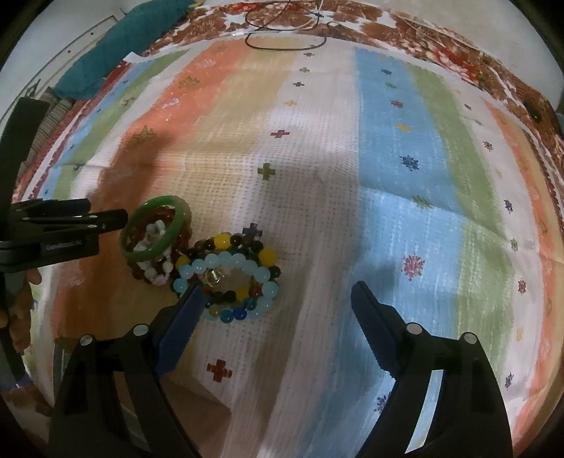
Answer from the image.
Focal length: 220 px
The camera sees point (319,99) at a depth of 0.231 m.
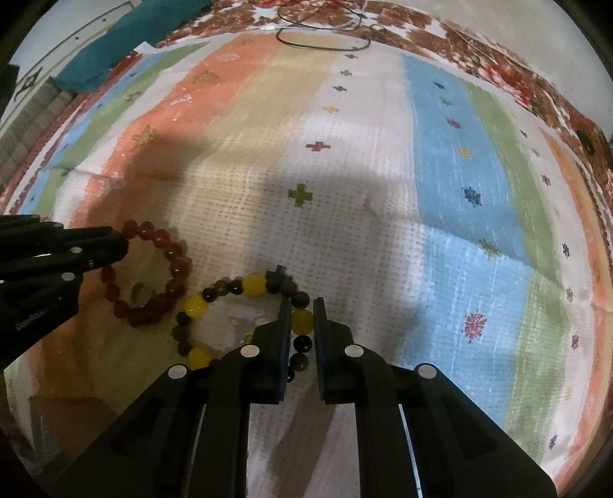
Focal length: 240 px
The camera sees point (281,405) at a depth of 0.109 m.
